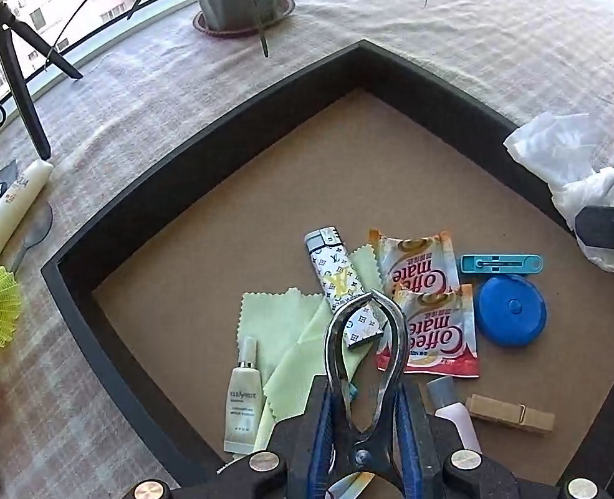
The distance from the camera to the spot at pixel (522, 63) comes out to 0.39 meters.
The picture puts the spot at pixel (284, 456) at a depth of 0.08 meters.
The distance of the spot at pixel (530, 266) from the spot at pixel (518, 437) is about 0.11 meters.
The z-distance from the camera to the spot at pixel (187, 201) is 0.28 meters.
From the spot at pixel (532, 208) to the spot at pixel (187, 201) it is 0.27 meters.
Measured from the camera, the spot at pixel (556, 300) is 0.23 meters away.
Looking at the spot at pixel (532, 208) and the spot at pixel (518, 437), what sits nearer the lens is the spot at pixel (518, 437).
